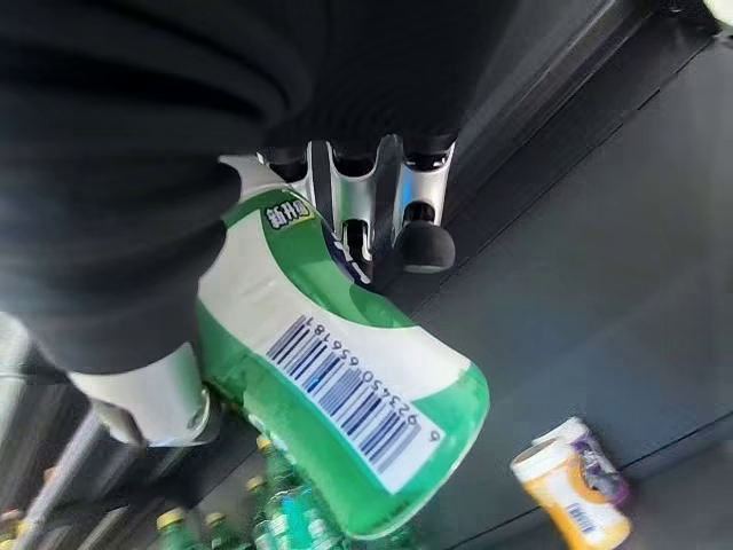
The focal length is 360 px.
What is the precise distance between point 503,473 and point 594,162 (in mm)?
369

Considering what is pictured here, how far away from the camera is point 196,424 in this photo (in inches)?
3.38

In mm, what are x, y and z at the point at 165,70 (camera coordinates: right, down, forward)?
(-23, -27, 45)

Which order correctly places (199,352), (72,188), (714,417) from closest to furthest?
(72,188) < (199,352) < (714,417)

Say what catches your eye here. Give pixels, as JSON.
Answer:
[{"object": "green bottle", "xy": [343, 401]}, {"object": "orange can", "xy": [572, 492]}]

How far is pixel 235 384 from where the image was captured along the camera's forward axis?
0.271ft

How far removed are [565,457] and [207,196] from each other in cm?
42.8

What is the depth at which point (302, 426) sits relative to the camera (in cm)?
7.8

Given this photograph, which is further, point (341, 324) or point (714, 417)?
point (714, 417)

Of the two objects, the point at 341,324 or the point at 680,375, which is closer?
the point at 341,324

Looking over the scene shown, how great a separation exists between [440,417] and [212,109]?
7.0 centimetres

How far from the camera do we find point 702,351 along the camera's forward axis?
0.333 meters

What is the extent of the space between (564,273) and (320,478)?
1.309ft

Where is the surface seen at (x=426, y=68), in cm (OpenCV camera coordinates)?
(1.3, -3.8, 6.2)

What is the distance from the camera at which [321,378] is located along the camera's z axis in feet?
0.261

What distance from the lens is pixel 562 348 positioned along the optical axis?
40.0 cm

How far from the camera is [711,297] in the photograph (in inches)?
12.84

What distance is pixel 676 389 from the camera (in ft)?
1.137
